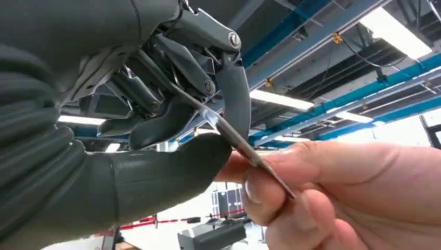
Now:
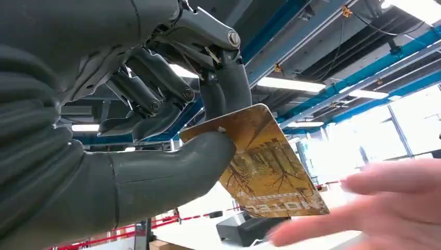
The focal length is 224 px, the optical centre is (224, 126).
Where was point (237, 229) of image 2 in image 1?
[193, 241]
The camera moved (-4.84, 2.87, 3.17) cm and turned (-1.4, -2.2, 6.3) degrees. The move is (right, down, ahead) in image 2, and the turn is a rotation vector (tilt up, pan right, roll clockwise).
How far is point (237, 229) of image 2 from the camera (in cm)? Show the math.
In image 1: (193, 241)
Lens distortion: small
Corrected for the turn = (193, 241) rotated by (1.4, 2.2, -6.3) degrees = (214, 236)
Shift in x = 214 - 237 = -23 px
Pixels from centre = 214 - 224 = -10 px
Depth = (focal length * move right - pixels from centre * move ahead) / shift = (224 * (-4.84) - (-10) * 3.17) / (-23) = (-1084.16 - (-31.7)) / (-23) = -1052.46 / (-23) = 45.8 cm
